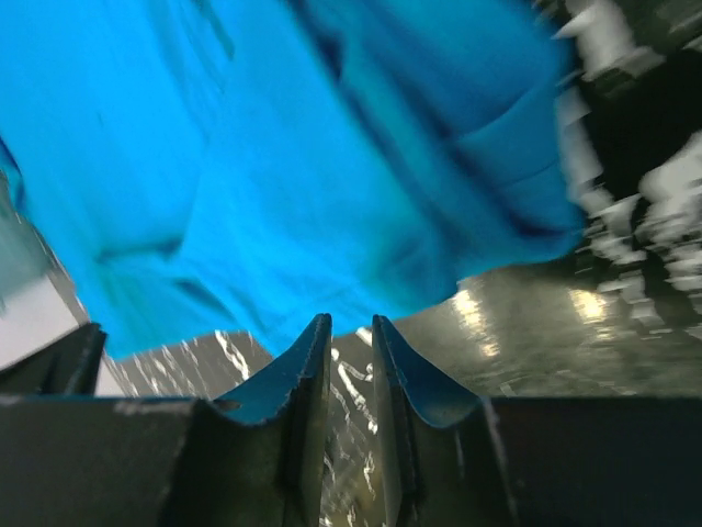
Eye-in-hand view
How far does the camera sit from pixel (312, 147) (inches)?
Approximately 5.8 in

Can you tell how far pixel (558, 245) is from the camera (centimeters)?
Approximately 11.6 cm

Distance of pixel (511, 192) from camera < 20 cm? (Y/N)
Y

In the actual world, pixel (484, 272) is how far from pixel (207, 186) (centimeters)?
Approximately 13.4 cm

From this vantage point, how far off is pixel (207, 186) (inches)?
Approximately 8.1 in

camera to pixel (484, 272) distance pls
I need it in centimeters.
Approximately 15.1 cm

